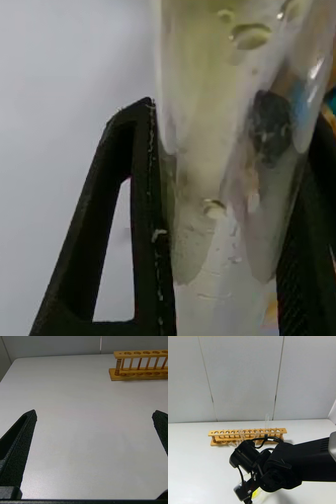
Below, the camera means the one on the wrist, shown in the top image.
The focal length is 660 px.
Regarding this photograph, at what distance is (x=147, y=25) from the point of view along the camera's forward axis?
0.23 m

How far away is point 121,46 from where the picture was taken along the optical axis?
0.770 ft

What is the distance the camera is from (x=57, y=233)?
358 mm

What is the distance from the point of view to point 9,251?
0.35 meters

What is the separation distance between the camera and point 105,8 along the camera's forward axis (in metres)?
0.21

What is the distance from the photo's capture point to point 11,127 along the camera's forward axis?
24.5 cm

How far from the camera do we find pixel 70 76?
0.23 m
